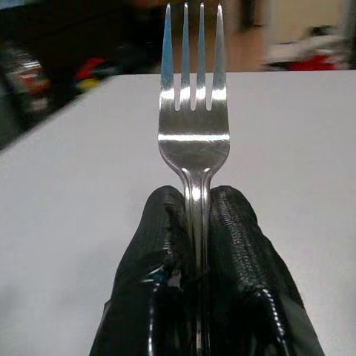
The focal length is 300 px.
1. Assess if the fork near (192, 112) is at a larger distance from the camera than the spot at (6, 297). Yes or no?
No
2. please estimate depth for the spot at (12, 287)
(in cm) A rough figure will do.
About 23 cm
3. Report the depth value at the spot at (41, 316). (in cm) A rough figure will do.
About 21 cm
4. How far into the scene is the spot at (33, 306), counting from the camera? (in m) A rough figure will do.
About 0.22 m
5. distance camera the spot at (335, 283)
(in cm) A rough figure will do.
About 21 cm
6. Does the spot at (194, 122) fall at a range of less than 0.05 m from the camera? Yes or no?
No
